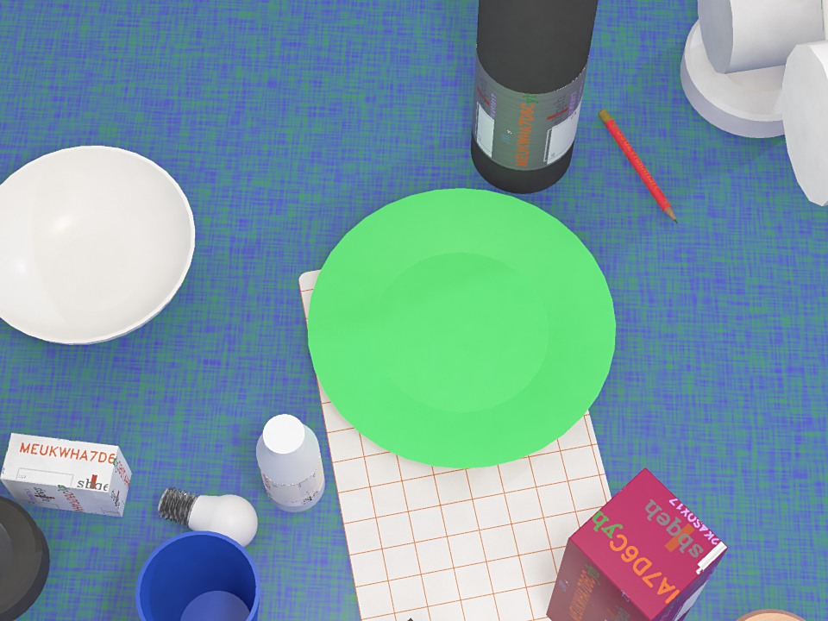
Q1. What depth does the camera see the pen @ (636,164) at in cm? Just the number.
A1. 133

Q2. So how far away from us is the bowl @ (90,244) in this picture in cm? Just the number.
A2. 131

Q3. Estimate how far from the lens the box @ (66,474) is. Answer in cm. Just the number.
A3. 116

Q4. Looking at this photo, what's the depth of the bulb @ (210,513) in cm? Just the number.
A4. 117

Q5. how far the bowl @ (90,244) from the pen @ (636,164)
Answer in cm. Just the number.
A5. 47

